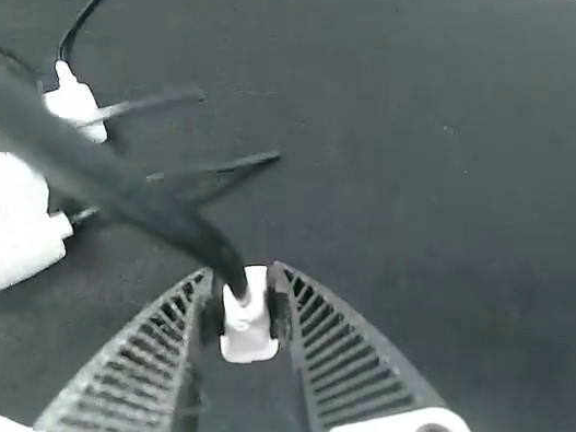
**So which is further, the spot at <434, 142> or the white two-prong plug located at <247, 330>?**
The spot at <434, 142>.

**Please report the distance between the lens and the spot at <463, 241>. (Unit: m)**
Approx. 0.278 meters.

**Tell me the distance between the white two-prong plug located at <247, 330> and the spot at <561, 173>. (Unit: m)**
Approx. 0.260 meters.

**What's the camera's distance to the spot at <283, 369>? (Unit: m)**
Approx. 0.234 meters.

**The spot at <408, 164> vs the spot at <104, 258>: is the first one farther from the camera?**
Yes.

